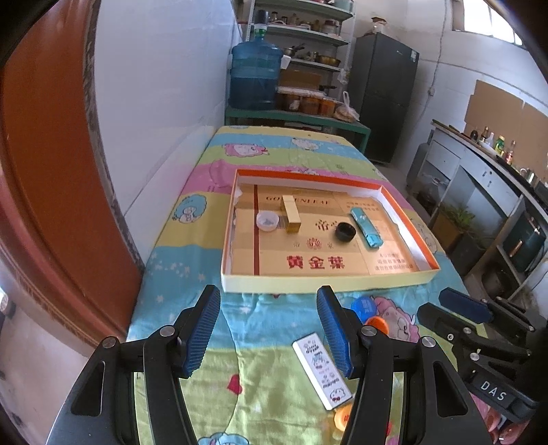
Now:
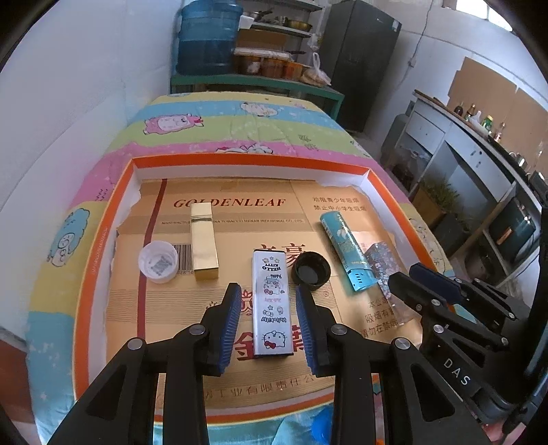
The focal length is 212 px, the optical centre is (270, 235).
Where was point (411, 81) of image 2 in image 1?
[431, 111]
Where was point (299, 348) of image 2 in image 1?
[342, 267]
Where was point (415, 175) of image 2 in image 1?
[437, 200]
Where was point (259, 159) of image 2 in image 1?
[312, 177]
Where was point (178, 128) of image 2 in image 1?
[251, 154]
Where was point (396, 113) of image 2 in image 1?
[419, 142]
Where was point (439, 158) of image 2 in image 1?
[456, 182]
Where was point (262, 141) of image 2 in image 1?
[312, 168]
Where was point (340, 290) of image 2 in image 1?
[362, 245]
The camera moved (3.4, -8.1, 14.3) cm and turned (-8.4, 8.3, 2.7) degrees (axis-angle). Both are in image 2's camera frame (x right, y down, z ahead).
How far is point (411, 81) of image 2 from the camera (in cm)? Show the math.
In image 1: (431, 111)
Lens distortion: too large to triangulate
Depth ≈ 126.6 cm
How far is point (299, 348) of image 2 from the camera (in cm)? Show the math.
In image 1: (342, 267)
Lens distortion: too large to triangulate
Depth ≈ 13.3 cm
